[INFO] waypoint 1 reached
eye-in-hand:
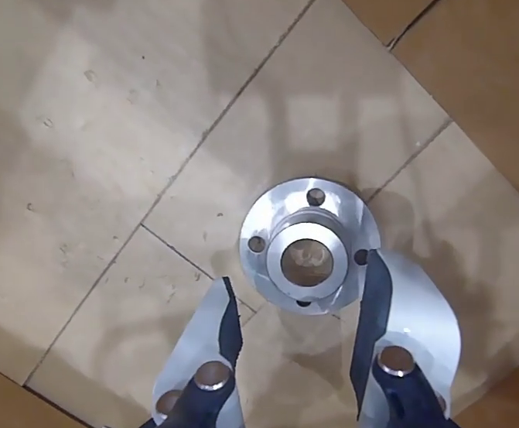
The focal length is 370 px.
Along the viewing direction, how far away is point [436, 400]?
~2.7 in.

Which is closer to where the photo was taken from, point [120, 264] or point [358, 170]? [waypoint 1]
Point [358, 170].

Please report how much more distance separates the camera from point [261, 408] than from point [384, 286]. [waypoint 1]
~3.1 in.

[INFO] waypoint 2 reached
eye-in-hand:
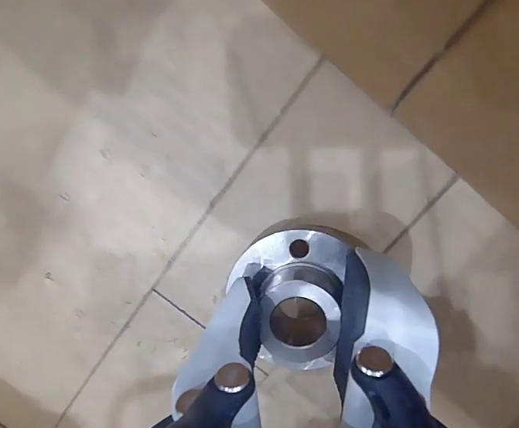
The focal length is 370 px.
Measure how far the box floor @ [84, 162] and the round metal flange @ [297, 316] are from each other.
~4.0 in.

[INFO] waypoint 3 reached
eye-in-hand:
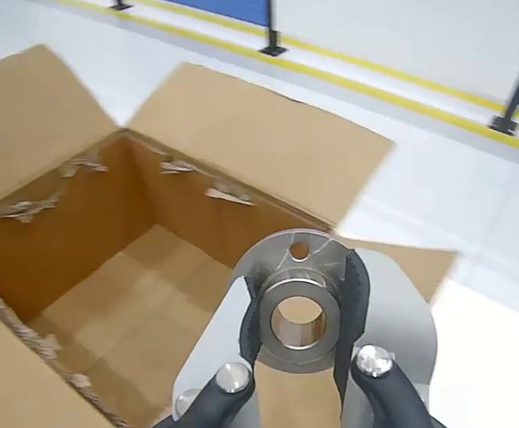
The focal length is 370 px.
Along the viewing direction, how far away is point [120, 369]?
~16.8 in.

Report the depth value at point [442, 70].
~77.6 in.

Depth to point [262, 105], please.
~17.4 in.

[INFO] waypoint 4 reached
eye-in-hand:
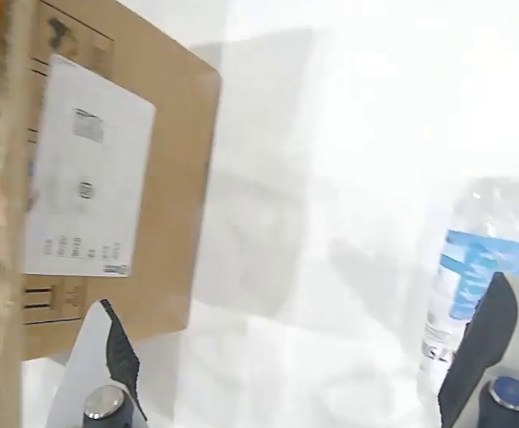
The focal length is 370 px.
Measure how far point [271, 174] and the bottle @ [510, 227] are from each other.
~7.7 in.

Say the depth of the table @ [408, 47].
~10.3 in.

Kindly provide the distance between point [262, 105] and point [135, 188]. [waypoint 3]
~8.2 in.

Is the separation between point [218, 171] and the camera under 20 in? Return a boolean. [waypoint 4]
True

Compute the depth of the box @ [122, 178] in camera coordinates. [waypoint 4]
~11.2 in.

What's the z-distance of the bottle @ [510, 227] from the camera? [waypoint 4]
~6.4 in.

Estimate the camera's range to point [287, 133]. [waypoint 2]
~5.6 in.

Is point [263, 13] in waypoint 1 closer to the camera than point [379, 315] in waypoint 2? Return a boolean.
False

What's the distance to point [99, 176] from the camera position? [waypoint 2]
~6.2 in.

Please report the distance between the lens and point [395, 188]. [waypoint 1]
~5.7 in.

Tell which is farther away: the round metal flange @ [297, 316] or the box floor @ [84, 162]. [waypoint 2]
The box floor.

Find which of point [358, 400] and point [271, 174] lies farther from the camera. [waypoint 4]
Point [271, 174].

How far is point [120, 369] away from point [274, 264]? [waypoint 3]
~14.7 in.

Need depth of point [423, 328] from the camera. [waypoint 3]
~3.5 in.

